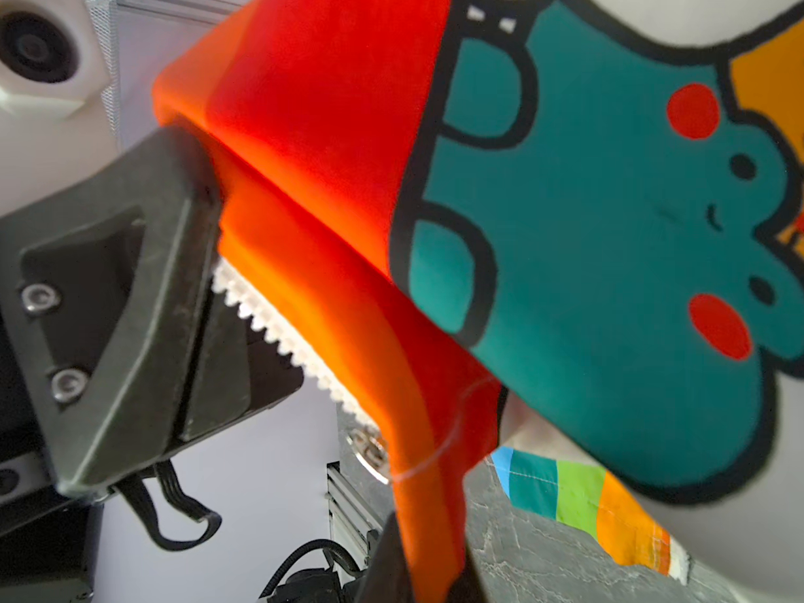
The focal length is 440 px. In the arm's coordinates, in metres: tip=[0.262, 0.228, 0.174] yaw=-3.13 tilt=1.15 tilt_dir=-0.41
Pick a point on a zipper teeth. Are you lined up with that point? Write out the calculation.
Zipper teeth: pixel (237, 291)
Spot straight below the gripper: (799, 406)
Error right in the picture ≈ -0.010 m
Error up in the picture ≈ 0.050 m
Picture right, in the arm's axes = (cos(yaw), sin(yaw)) = (cos(-3.13), sin(-3.13)) = (-1.000, -0.012)
Picture up, in the arm's axes = (-sin(yaw), cos(yaw)) = (0.012, -1.000)
Move = error right × picture right + error up × picture up = -0.010 × (-1.000, -0.012) + 0.050 × (0.012, -1.000) = (0.011, -0.050) m
New position = tip + move = (0.262, 0.228) + (0.011, -0.050) = (0.273, 0.178) m
Distance to move = √(0.011² + (-0.050)²) = 0.051 m
Lined up (within 0.02 m)? 0.051 ≥ 0.02, so no
